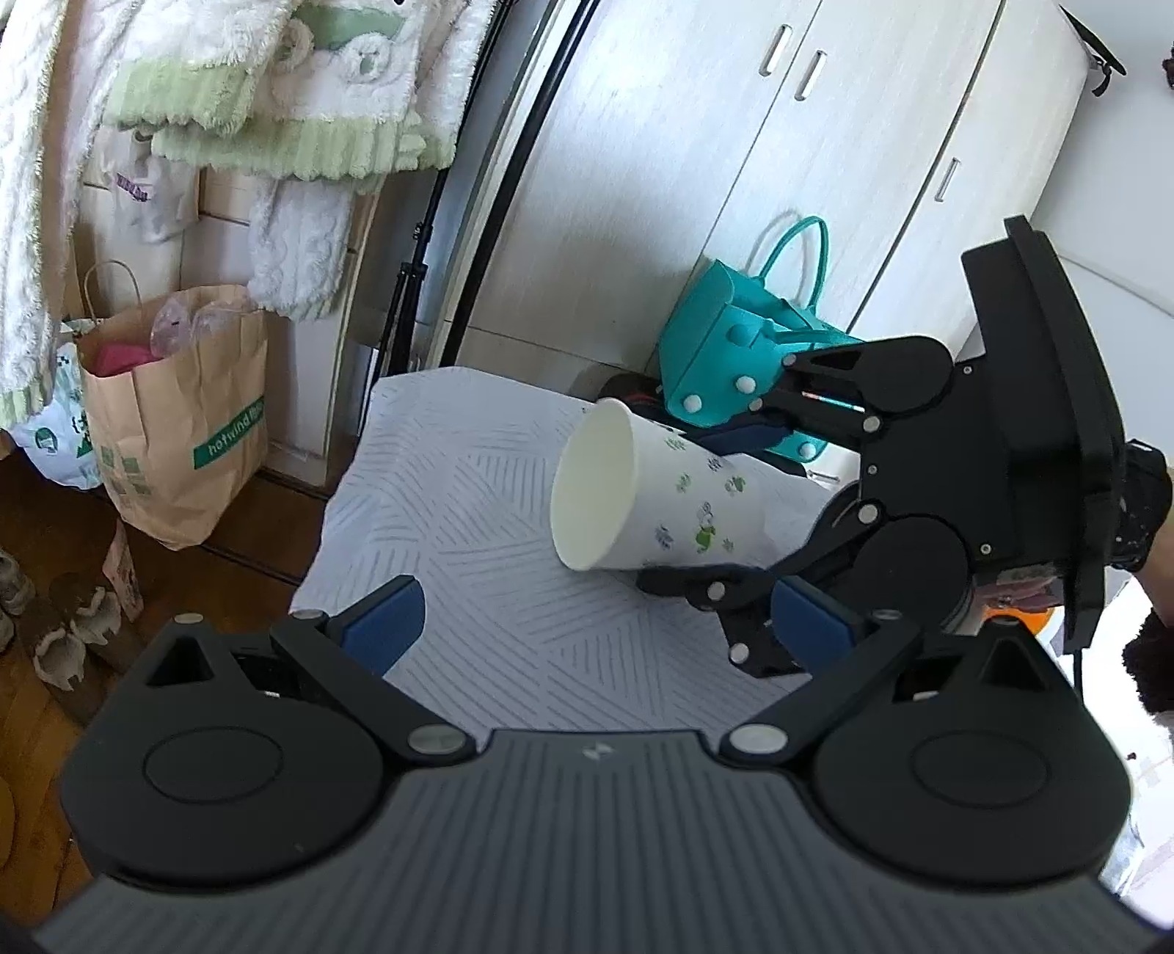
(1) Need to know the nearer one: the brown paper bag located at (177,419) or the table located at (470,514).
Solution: The table
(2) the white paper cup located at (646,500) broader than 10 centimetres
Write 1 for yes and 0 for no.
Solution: 0
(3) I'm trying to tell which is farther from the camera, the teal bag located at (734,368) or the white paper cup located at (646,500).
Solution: The teal bag
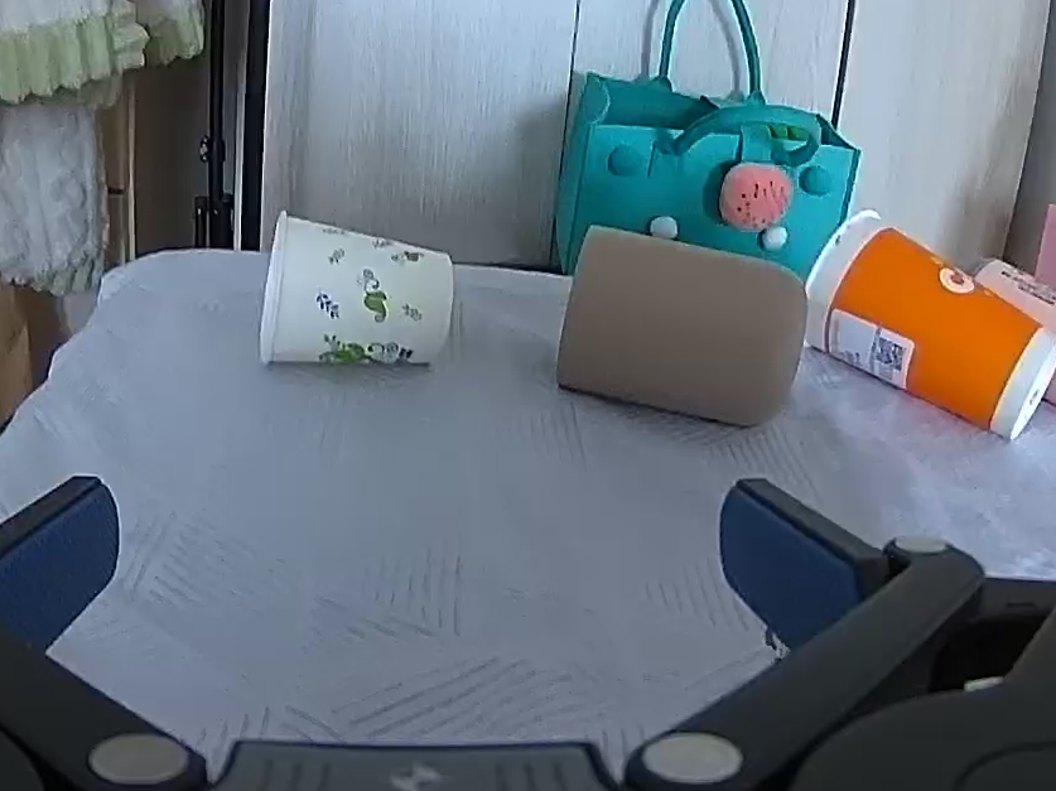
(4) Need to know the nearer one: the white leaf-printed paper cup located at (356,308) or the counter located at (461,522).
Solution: The counter
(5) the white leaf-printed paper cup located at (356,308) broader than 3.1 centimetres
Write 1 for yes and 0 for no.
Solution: 1
